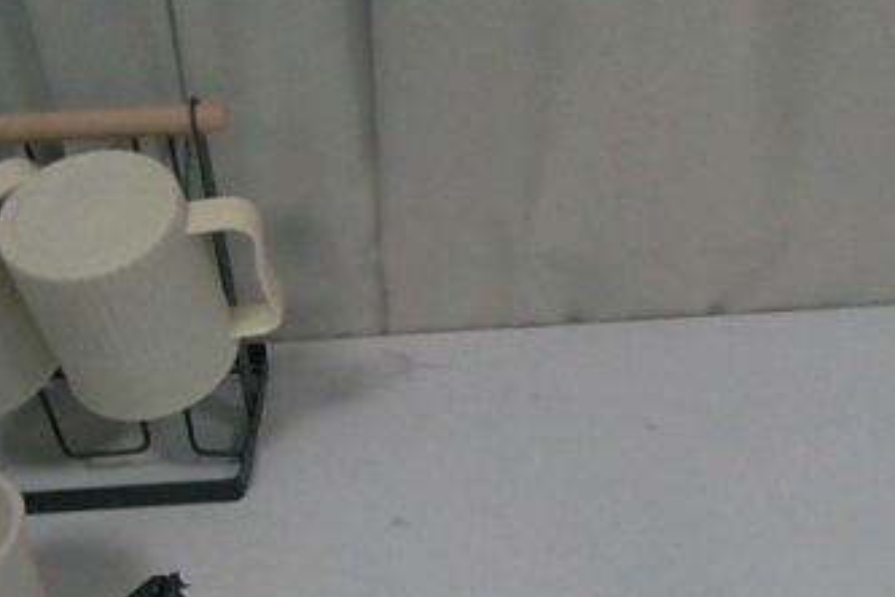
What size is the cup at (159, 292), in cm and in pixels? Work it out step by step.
True size ~ 11.6 cm
Opposite edges: (86, 154), (211, 389)
Size in the image = sqrt((211 - 86)**2 + (389 - 154)**2) = 266 px
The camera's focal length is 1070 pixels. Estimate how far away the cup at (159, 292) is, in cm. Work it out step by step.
Distance = focal length * true size / size in the image = 1070 * 11.6 / 266 = 46.7 cm
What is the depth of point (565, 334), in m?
0.666
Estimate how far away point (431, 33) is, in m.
0.535
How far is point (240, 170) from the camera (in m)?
0.580
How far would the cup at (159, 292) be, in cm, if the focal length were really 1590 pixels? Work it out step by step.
Distance = focal length * true size / size in the image = 1590 * 11.6 / 266 = 69.3 cm
